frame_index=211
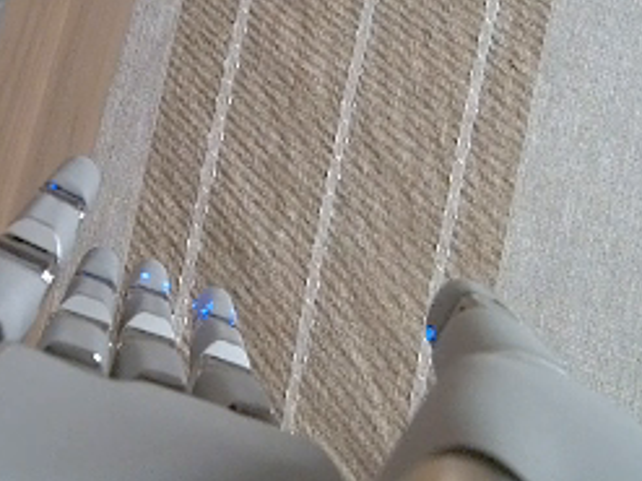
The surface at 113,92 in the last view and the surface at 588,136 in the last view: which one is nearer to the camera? the surface at 113,92 in the last view
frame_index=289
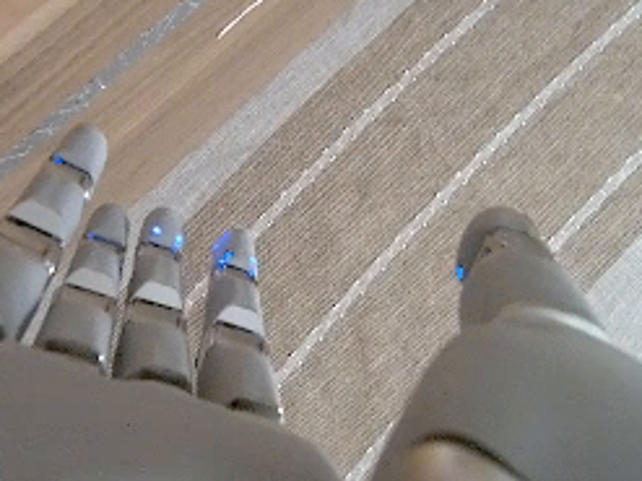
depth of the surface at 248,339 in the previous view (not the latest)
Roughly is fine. 47 cm
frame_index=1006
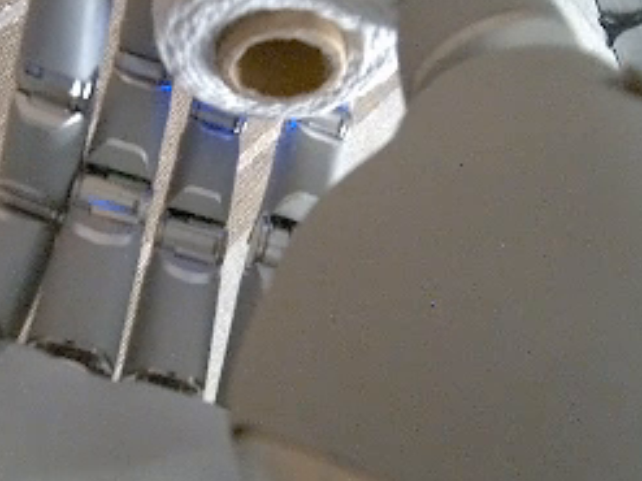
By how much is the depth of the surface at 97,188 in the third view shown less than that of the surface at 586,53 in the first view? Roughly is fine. 45 cm
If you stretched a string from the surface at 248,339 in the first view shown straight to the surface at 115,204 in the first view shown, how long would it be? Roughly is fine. 15 cm
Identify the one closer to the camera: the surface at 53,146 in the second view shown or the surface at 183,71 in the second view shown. the surface at 53,146 in the second view shown
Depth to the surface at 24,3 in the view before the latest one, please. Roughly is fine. 19 cm
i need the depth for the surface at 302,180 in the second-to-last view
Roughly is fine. 56 cm
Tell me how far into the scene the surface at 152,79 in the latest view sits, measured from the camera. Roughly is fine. 11 cm
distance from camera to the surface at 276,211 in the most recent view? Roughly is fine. 13 cm
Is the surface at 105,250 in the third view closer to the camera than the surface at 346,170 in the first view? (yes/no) yes
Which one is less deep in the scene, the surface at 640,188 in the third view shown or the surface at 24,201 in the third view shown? the surface at 640,188 in the third view shown
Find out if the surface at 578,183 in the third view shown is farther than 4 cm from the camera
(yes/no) yes
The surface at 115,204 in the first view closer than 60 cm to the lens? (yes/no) yes
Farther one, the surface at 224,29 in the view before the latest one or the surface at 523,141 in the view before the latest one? the surface at 523,141 in the view before the latest one
